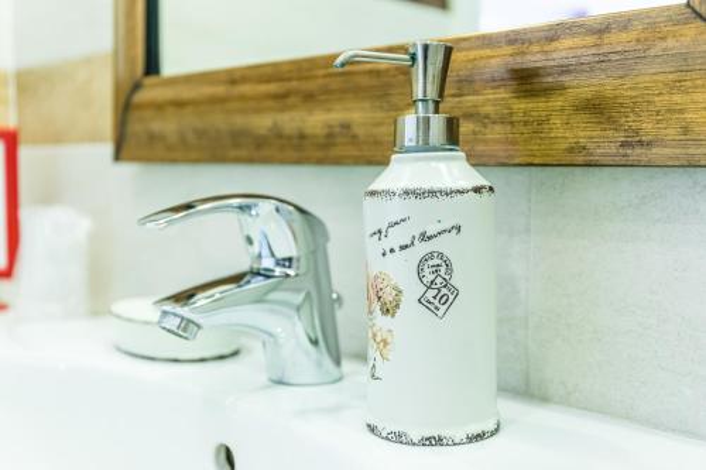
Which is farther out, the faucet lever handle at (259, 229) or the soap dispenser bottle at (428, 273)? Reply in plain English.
The faucet lever handle sits farther back.
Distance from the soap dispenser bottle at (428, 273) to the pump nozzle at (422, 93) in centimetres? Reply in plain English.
I'd say 9.2 centimeters.
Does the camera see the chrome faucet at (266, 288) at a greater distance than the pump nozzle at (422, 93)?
yes
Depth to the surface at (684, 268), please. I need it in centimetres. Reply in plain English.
I'd say 63.9 centimeters.
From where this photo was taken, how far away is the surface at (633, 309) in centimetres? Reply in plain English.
That's 65.9 centimeters.
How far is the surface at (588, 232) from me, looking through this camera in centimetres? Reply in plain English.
That's 67.3 centimeters.
